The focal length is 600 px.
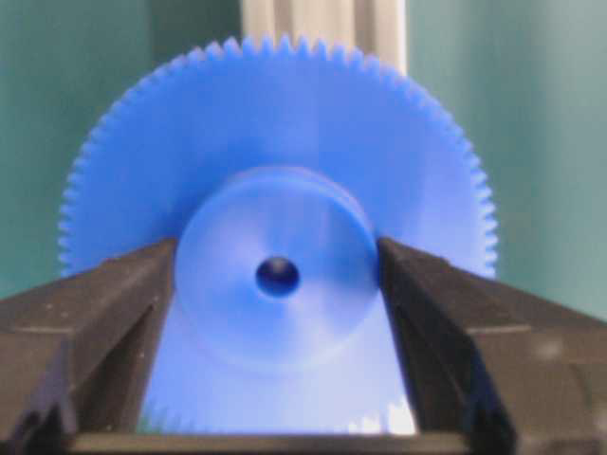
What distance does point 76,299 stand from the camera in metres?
0.111

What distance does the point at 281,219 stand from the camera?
6.09 inches

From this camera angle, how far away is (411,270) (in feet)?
0.415

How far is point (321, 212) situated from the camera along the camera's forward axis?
154 millimetres

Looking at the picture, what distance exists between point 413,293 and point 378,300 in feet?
0.118

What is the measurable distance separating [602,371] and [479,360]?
0.057 ft

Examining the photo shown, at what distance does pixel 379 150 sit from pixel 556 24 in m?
0.144

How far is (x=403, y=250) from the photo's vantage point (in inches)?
5.56

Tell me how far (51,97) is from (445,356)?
238 mm

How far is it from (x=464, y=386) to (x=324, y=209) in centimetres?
6.6

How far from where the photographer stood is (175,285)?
0.161m

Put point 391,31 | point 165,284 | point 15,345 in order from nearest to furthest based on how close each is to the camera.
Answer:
point 15,345
point 165,284
point 391,31

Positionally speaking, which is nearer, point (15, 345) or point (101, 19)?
point (15, 345)

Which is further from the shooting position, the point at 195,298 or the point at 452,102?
the point at 452,102

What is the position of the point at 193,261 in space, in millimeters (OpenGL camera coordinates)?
(-26, -10, -158)

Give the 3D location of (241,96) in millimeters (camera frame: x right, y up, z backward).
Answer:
(-14, 35, -164)

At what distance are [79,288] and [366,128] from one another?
0.087 meters

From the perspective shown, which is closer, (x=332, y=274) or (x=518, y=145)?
(x=332, y=274)

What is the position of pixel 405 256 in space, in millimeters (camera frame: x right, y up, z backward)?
(25, -7, -136)

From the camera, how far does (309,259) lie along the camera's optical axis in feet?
0.514

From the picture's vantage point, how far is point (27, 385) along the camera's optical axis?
8.8 centimetres

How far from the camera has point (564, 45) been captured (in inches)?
10.10

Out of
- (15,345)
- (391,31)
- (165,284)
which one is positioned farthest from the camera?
(391,31)
